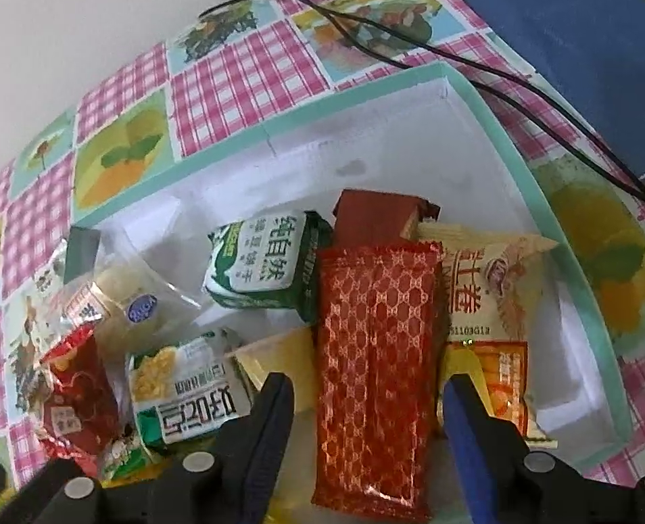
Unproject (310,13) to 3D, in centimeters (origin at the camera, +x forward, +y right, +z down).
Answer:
(32.7, -1.5, -22.2)

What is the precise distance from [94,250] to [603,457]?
33.8 centimetres

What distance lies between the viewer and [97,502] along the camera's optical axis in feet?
0.208

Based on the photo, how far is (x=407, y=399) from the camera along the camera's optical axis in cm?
15.2

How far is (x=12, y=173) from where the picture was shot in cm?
40.2

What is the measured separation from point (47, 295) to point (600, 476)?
371 mm

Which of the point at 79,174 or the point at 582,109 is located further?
the point at 79,174

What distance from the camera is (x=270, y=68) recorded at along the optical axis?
1.004 feet

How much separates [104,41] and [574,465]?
1.759 feet

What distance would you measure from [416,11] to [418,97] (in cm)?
11.2

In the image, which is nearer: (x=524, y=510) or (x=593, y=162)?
(x=524, y=510)

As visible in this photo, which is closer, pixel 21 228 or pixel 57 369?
pixel 57 369

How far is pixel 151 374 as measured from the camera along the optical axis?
19.7 cm

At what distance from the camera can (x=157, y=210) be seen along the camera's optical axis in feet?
0.921

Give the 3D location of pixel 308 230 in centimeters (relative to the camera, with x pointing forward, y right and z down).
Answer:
(18.9, -0.6, -1.4)

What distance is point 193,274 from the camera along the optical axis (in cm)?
25.2

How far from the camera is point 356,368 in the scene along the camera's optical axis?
16.6cm

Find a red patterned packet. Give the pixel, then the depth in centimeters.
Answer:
(376, 372), 16.1 centimeters
